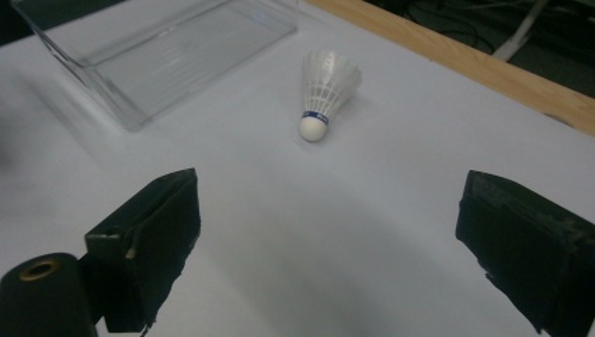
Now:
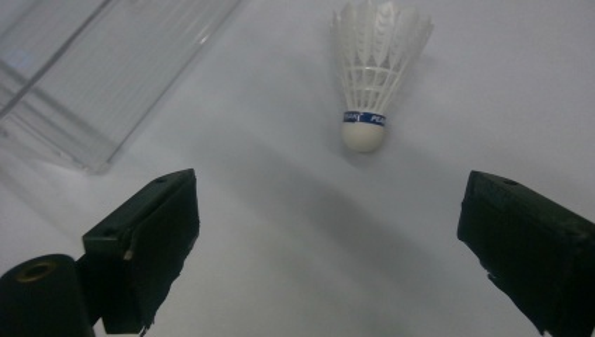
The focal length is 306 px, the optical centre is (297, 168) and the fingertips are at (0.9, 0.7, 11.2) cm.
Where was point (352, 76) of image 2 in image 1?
[309, 91]
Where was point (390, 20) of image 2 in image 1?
[332, 60]
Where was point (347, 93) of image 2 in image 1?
[305, 103]
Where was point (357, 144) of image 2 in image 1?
[307, 133]
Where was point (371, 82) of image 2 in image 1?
[319, 94]
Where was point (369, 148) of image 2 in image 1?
[316, 138]
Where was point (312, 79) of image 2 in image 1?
[287, 100]
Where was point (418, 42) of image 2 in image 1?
[350, 78]
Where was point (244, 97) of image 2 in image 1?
[241, 104]
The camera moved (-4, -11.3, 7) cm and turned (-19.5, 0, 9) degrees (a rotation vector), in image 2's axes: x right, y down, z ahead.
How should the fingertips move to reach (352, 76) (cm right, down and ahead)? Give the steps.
Same point in image 1: (309, 91)
Lens distortion: small
With the camera's turn undone = (309, 91) rotated by (19.5, 0, -9) degrees = (288, -36)
Parallax in y = -36 - 76 = -112 px
Pixels from centre = -36 - 168 = -204 px
Depth = (focal length · move down - pixels from centre · move ahead) / parallax = (306 · (-11.3) - (-204) · 7) / (-112) = (-3457.8 - (-1428)) / (-112) = -2029.8 / (-112) = 18.1 cm
Right of the camera = (x - centre x) · depth / focal length = (352 - 297) · 18.1 / 306 = 3.3 cm
Down from the camera = (y - centre y) · depth / focal length = (76 - 168) · 18.1 / 306 = -5.4 cm
From the fingertips = (right, down, depth) - fingertips = (3.3, -5.4, 18.1) - (0.9, 0.7, 11.2) = (2.4, -6.1, 6.9) cm
Between the fingers? no
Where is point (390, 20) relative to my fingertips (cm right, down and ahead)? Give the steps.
Same point in image 1: (332, 60)
Lens distortion: small
With the camera's turn undone = (332, 60) rotated by (19.5, 0, -9) degrees = (309, -84)
Parallax in y = -84 - 20 = -104 px
Pixels from centre = -84 - 168 = -252 px
Depth = (focal length · move down - pixels from centre · move ahead) / parallax = (306 · (-11.3) - (-252) · 7) / (-104) = (-3457.8 - (-1764)) / (-104) = -1693.8 / (-104) = 16.3 cm
Right of the camera = (x - centre x) · depth / focal length = (390 - 297) · 16.3 / 306 = 5.0 cm
Down from the camera = (y - centre y) · depth / focal length = (20 - 168) · 16.3 / 306 = -7.9 cm
From the fingertips = (right, down, depth) - fingertips = (5.0, -7.9, 16.3) - (0.9, 0.7, 11.2) = (4.1, -8.6, 5.1) cm
Between the fingers? no
